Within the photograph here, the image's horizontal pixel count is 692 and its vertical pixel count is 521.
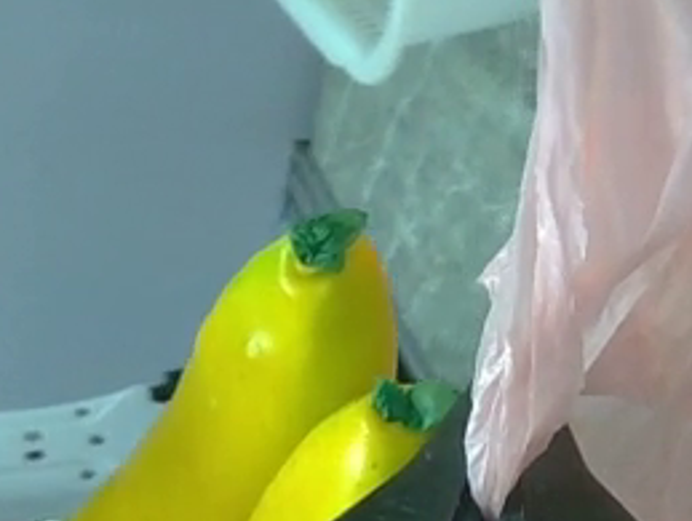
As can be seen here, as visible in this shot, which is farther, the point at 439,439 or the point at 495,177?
the point at 495,177

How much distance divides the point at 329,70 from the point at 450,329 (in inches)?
10.68

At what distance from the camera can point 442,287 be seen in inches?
24.20

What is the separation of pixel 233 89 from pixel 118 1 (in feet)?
0.345

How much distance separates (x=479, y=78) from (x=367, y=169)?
0.178m

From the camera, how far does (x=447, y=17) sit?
1.333 feet

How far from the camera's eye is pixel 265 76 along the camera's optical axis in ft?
2.711

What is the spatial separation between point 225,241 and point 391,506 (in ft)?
2.676

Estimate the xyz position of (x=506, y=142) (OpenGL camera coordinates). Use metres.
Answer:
(0.082, 0.060, -0.531)

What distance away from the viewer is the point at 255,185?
2.894 ft

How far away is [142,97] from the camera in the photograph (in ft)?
2.665

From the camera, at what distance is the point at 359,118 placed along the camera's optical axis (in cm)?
74.0

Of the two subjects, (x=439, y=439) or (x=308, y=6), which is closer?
(x=439, y=439)

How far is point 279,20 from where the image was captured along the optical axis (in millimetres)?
801

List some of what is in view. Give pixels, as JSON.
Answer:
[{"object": "bananas", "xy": [249, 407]}]

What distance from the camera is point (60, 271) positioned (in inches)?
34.65

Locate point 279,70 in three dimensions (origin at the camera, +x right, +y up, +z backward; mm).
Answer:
(-48, 145, -826)
